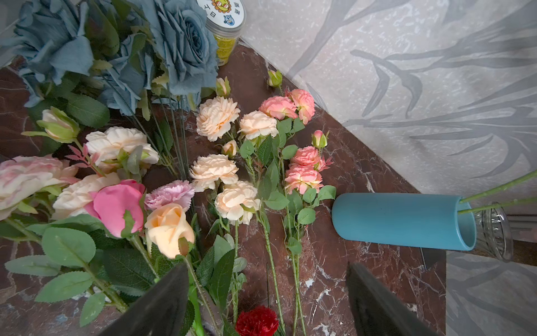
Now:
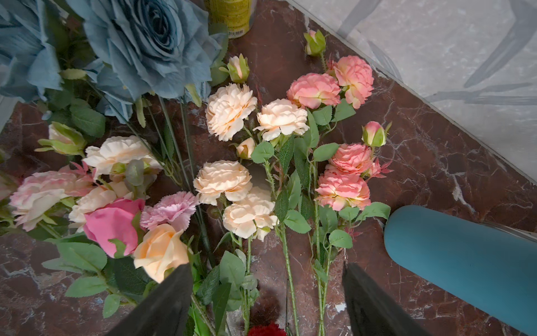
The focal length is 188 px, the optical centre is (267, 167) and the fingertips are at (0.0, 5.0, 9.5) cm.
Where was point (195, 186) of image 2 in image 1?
[193, 174]
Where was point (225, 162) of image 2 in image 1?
[218, 154]
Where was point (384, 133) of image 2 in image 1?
[325, 139]
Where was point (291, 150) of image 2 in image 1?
[268, 147]
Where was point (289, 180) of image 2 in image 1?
[267, 171]
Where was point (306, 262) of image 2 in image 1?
[280, 246]
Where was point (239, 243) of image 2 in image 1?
[227, 228]
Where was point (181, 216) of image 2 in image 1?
[182, 198]
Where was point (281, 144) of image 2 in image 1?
[259, 144]
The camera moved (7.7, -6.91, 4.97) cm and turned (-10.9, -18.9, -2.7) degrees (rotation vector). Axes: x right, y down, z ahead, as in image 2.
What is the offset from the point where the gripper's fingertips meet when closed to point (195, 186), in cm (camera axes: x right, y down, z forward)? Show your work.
In image 1: (193, 174)
Lens distortion: small
Without the rotation = (193, 174) rotated by (10.9, 18.9, 2.7) degrees = (259, 137)
Parallax in x = 259 - 195 = 64 px
Pixels from centre = 259 - 267 = -8 px
Depth = (focal length × move right - pixels from centre × move ahead) / parallax = (188 × 7.7 - (-8) × 4.97) / 64 = (1447.6 - (-39.76)) / 64 = 1487.36 / 64 = 23.2 cm
Right of the camera = (x - centre x) × depth / focal length = (195 - 267) × 23.2 / 188 = -8.9 cm
Down from the camera = (y - centre y) × depth / focal length = (186 - 167) × 23.2 / 188 = 2.3 cm
From the fingertips = (right, down, depth) - fingertips = (-8.9, 2.3, 23.2) - (0.0, 5.0, 9.5) = (-8.9, -2.7, 13.7) cm
Between the fingers? no
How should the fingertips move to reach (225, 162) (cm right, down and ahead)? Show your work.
In image 1: (218, 154)
Lens distortion: small
Without the rotation = (218, 154) rotated by (10.9, 18.9, 2.7) degrees = (282, 117)
Parallax in x = 282 - 225 = 57 px
Pixels from centre = 282 - 267 = 15 px
Depth = (focal length × move right - pixels from centre × move ahead) / parallax = (188 × 7.7 - 15 × 4.97) / 57 = (1447.6 - 74.55) / 57 = 1373.05 / 57 = 24.1 cm
Right of the camera = (x - centre x) × depth / focal length = (225 - 267) × 24.1 / 188 = -5.4 cm
Down from the camera = (y - centre y) × depth / focal length = (162 - 167) × 24.1 / 188 = -0.6 cm
From the fingertips = (right, down, depth) - fingertips = (-5.4, -0.6, 24.1) - (0.0, 5.0, 9.5) = (-5.4, -5.6, 14.6) cm
Between the fingers? no
